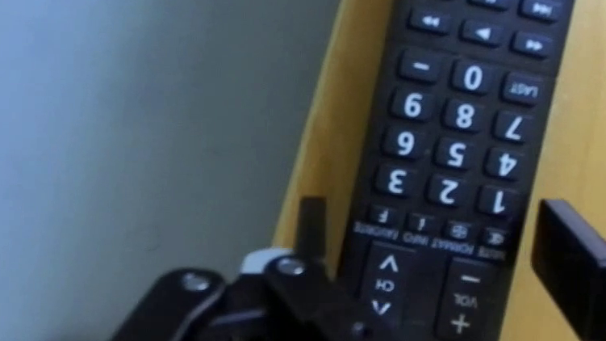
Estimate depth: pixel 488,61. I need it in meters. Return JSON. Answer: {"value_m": 0.161}
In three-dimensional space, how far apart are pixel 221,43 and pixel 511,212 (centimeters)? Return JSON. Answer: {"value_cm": 28.6}
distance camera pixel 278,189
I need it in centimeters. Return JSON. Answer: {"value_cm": 41.8}
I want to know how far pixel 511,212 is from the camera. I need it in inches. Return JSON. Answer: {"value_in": 6.5}
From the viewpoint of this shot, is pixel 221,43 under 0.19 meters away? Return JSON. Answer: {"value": false}
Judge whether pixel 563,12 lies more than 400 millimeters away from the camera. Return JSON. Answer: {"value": false}
